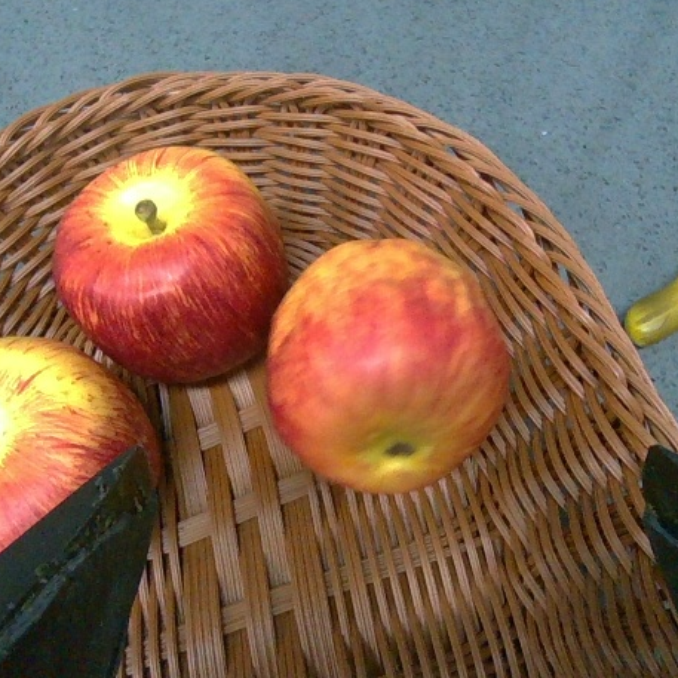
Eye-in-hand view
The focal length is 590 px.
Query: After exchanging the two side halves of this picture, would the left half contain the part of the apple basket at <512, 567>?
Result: Yes
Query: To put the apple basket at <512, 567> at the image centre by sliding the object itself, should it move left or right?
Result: Left
